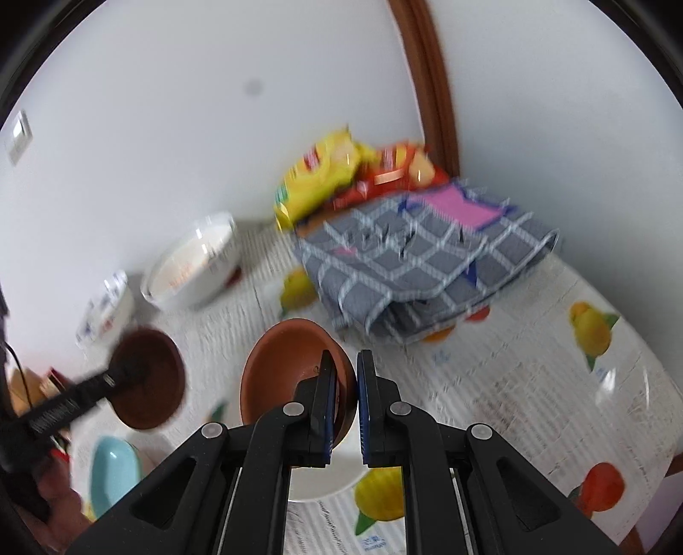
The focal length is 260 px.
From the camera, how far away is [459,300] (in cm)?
23.3

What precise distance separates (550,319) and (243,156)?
51.2 centimetres

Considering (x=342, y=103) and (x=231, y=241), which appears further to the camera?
(x=342, y=103)

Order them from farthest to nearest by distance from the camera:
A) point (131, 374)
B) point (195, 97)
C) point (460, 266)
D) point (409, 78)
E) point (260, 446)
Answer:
point (409, 78), point (195, 97), point (460, 266), point (131, 374), point (260, 446)

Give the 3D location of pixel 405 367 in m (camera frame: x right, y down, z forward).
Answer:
(0.052, 0.067, 0.222)

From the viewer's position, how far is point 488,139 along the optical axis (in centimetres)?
37.9

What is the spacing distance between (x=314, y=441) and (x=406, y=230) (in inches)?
10.37

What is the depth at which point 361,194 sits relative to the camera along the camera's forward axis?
1.243 feet

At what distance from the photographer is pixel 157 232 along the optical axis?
0.407m

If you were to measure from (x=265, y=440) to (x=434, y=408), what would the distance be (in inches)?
6.63

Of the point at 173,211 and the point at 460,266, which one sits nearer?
the point at 460,266

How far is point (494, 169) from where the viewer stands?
41.3cm

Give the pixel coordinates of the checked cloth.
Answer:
(427, 265)

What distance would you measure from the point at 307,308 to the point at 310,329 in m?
0.183

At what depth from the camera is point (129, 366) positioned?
0.132 meters

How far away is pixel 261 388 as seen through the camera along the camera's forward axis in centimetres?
12.5

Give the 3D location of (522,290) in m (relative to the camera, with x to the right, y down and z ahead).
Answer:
(0.186, -0.001, 0.234)

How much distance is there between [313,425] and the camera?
0.073m
